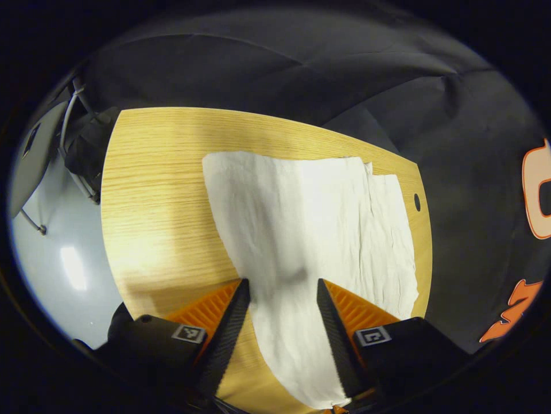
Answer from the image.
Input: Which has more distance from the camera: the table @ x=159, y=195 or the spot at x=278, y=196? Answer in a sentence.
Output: Of the spot at x=278, y=196 and the table @ x=159, y=195, the camera is farther from the spot at x=278, y=196.
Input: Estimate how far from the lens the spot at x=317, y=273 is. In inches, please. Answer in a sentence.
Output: The distance from the camera to the spot at x=317, y=273 is 7.4 in.
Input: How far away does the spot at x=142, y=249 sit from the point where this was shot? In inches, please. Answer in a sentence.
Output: The z-distance from the camera to the spot at x=142, y=249 is 4.4 in.
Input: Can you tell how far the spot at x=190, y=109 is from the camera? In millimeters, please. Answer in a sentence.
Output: The spot at x=190, y=109 is at a depth of 150 mm.
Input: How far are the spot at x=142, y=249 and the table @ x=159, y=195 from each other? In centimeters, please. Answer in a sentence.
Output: The real-world distance between the spot at x=142, y=249 and the table @ x=159, y=195 is approximately 5.0 cm.
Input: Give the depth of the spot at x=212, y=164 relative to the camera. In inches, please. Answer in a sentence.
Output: The distance from the camera to the spot at x=212, y=164 is 5.9 in.
